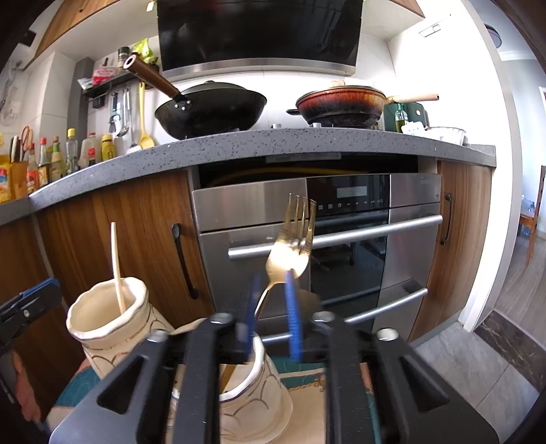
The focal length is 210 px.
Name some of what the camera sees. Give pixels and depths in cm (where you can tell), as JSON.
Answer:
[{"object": "gold fork", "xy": [292, 246]}, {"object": "black wok", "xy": [212, 109], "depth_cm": 46.9}, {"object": "grey countertop", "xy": [239, 147], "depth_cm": 30.3}, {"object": "steel oven", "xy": [341, 246]}]

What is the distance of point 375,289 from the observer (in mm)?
464

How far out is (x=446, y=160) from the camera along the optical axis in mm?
397

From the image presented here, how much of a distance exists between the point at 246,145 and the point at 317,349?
29.8cm

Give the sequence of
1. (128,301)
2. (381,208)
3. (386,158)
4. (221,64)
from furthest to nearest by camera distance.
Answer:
(221,64) → (386,158) → (381,208) → (128,301)

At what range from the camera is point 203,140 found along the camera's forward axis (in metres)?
0.29

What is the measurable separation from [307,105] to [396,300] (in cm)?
62.5

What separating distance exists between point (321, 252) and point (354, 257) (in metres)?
0.08

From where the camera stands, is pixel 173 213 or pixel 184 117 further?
pixel 184 117

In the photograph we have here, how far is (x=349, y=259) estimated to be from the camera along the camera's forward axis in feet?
1.38

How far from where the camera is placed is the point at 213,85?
445mm

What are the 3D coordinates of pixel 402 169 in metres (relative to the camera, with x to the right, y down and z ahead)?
(0.344, -0.150, 0.471)

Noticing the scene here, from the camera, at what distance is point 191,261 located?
1.193 feet

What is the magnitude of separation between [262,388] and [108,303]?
0.15 metres

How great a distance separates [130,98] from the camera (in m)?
0.65

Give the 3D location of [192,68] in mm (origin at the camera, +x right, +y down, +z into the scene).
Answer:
(-347, -673, 663)

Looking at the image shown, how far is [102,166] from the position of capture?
10.42 inches

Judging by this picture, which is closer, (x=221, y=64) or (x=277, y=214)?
(x=277, y=214)
